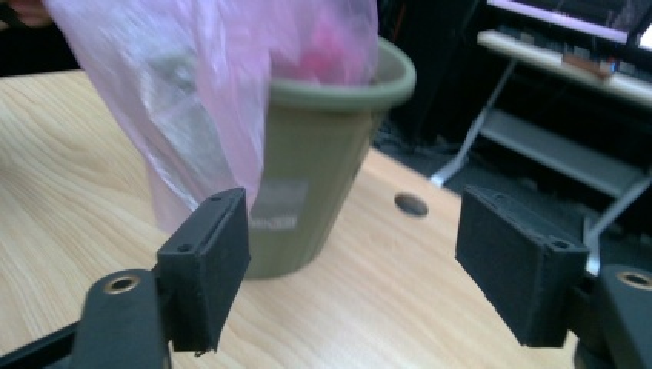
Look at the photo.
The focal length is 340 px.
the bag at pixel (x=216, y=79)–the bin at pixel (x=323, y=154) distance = 9.5 centimeters
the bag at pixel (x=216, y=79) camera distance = 15.0 centimeters
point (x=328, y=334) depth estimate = 28.2 centimeters
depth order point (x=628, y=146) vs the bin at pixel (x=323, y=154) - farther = Point (x=628, y=146)
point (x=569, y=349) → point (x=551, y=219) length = 172.1 centimeters
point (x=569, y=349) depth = 32.6 centimeters
